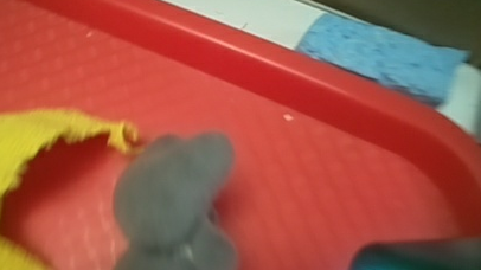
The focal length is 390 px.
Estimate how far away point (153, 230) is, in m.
0.117
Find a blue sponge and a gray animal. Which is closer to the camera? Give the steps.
Blue sponge: at (384, 57), depth ≈ 16.2 cm
Gray animal: at (167, 240), depth ≈ 11.7 cm
Compare the depths: 11.7 < 16.2
Closer: gray animal
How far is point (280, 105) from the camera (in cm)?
17.0
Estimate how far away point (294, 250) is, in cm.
15.3
